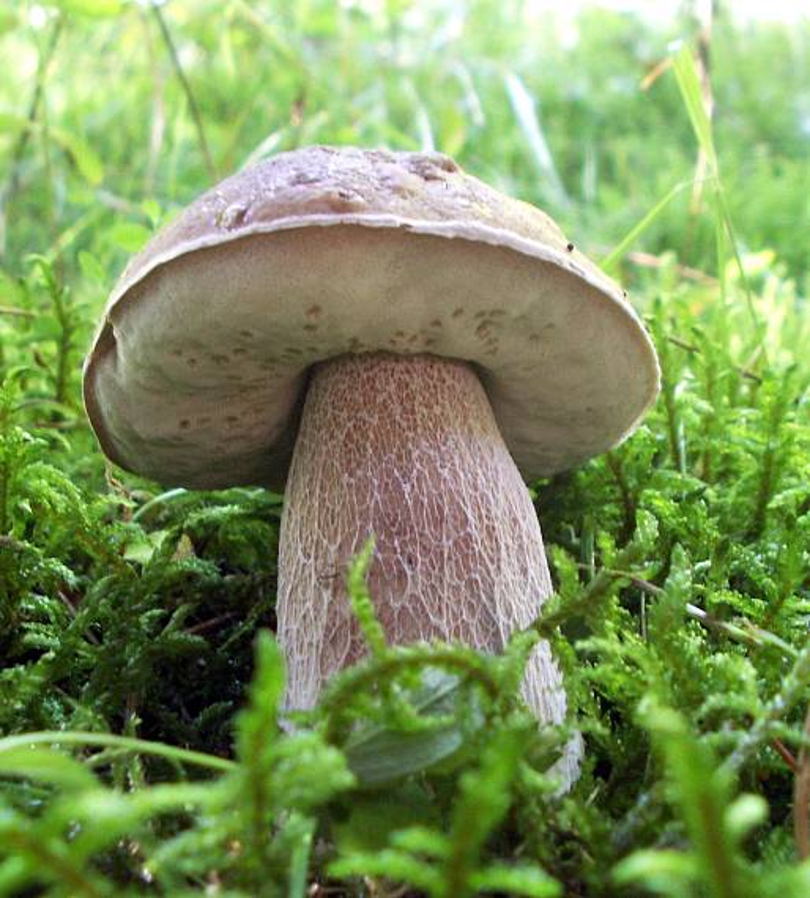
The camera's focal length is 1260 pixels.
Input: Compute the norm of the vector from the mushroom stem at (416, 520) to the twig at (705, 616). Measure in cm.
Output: 5.9 cm
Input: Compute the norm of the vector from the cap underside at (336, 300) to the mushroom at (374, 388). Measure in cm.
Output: 3.5 cm
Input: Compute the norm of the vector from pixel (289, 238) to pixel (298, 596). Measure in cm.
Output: 7.6 cm
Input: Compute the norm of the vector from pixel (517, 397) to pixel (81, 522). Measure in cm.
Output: 10.2 cm
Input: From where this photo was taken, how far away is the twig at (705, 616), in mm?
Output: 236 mm
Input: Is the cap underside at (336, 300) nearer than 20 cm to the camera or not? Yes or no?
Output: No
